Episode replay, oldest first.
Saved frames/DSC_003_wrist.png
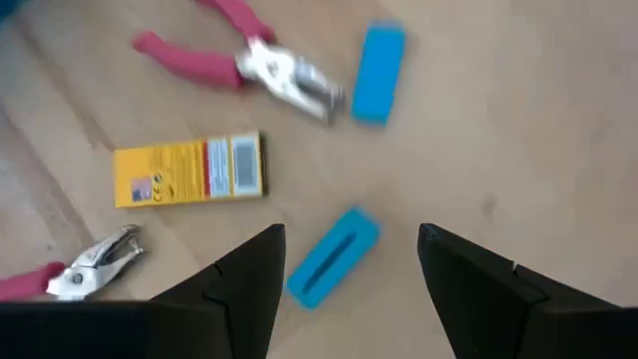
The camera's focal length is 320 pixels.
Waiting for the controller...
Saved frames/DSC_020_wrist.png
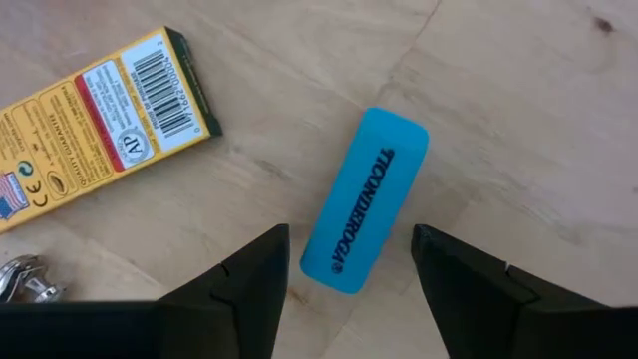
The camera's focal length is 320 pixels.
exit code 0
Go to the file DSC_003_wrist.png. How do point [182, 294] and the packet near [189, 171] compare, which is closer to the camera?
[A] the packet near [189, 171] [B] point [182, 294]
B
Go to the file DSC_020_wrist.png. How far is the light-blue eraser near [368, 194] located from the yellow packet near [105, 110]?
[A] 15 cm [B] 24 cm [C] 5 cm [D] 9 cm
D
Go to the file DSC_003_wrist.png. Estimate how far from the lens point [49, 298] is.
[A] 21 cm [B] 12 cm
A
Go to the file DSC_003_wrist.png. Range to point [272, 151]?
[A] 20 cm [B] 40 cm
A
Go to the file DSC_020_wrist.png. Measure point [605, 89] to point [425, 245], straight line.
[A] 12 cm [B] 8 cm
B
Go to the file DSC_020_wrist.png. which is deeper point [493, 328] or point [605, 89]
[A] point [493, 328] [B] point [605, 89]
B
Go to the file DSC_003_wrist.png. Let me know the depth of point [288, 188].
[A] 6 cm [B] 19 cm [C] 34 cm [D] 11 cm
B
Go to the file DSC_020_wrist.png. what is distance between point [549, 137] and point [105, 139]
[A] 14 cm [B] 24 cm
A
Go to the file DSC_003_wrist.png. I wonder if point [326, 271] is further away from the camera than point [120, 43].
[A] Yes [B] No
B
